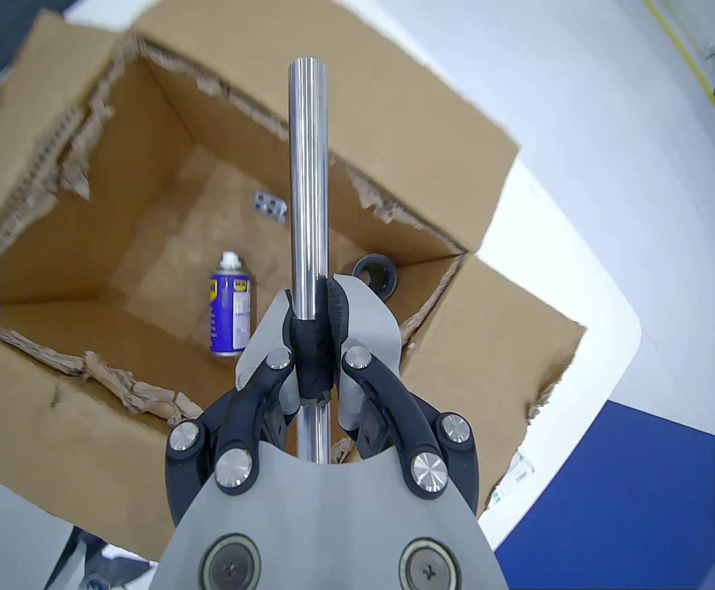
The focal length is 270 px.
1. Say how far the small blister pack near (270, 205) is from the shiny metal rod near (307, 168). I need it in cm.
24.0 cm
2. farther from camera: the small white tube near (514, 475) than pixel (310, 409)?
yep
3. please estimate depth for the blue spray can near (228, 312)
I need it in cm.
29.8 cm
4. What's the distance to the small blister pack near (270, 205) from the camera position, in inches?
12.9 in
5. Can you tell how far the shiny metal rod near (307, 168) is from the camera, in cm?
10.6 cm
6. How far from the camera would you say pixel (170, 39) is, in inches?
7.1 in
